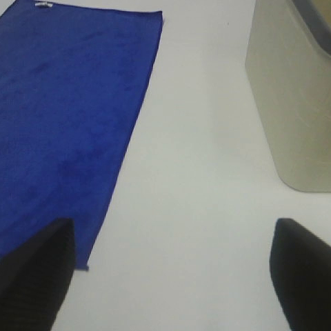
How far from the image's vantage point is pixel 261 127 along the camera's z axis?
1.136 ft

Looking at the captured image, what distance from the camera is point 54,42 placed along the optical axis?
1.420 ft

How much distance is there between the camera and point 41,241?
0.100 m

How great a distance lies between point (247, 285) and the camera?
0.247m

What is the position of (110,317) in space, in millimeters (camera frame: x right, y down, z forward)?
(-36, 100, 233)

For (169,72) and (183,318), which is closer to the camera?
(183,318)

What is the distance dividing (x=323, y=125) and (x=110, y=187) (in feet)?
0.571

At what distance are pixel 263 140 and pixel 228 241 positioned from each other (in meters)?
0.116

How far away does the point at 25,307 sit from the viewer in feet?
0.281

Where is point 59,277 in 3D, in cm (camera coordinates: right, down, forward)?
(-3.2, 3.4, 10.7)

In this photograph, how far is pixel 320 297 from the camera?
0.300 ft

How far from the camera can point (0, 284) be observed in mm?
80

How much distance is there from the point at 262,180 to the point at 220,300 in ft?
0.373

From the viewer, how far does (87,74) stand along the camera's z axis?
1.290 feet

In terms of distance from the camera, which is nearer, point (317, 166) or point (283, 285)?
point (283, 285)

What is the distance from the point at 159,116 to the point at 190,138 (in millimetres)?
43

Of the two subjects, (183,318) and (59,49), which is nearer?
(183,318)
